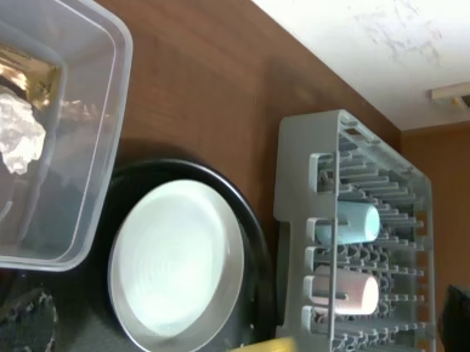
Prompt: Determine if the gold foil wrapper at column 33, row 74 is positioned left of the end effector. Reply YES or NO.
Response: YES

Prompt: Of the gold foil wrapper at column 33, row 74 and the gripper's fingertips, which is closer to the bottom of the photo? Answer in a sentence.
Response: The gripper's fingertips are nearer the bottom of the photo than the gold foil wrapper at column 33, row 74.

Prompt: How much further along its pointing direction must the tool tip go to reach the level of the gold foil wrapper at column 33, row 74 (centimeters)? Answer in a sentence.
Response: The forward offset of the gold foil wrapper at column 33, row 74 from the gripper's fingertips along the tool axis is 24.5 centimeters.

